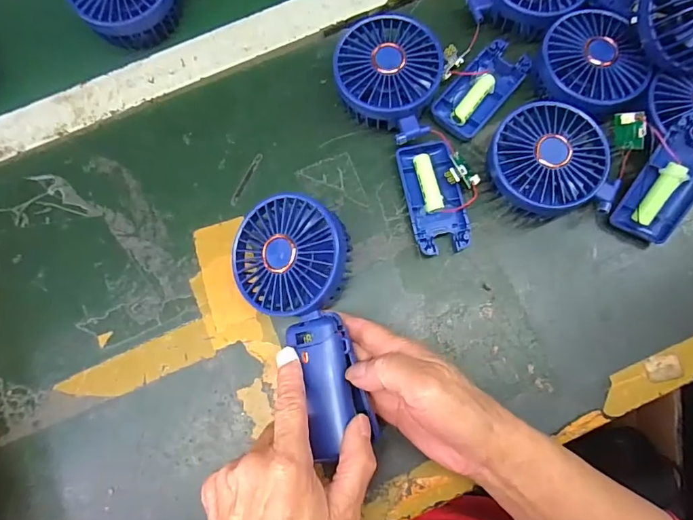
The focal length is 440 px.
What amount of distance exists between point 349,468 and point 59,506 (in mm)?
236

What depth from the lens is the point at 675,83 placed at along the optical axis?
33.1cm

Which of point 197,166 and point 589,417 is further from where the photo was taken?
point 197,166

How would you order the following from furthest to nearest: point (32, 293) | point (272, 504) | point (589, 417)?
point (32, 293)
point (589, 417)
point (272, 504)

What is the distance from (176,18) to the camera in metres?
0.404

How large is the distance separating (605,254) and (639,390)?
0.108 meters

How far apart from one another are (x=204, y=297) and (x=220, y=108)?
0.169 m

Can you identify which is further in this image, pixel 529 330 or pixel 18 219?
pixel 18 219

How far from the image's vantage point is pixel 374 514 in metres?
0.316

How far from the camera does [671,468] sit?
2.076ft

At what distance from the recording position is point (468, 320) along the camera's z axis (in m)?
0.345

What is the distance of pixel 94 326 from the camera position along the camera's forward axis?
359 mm

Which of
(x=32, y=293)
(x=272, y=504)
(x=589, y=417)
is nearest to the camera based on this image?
(x=272, y=504)

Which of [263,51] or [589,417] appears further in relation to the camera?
[263,51]

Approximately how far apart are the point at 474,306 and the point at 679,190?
0.176 m

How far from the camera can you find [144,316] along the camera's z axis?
360 mm

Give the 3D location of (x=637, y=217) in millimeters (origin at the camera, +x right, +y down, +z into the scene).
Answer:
(230, -33, 337)

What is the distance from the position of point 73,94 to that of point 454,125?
13.12 inches

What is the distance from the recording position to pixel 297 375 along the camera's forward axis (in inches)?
11.31

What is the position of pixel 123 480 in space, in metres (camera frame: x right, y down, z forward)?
(-0.168, 0.166, 0.333)

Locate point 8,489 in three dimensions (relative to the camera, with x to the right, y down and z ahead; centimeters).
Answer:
(-25.2, 17.1, 33.2)

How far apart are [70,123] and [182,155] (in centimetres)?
10.1

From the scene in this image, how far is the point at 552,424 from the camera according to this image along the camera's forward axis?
12.77 inches
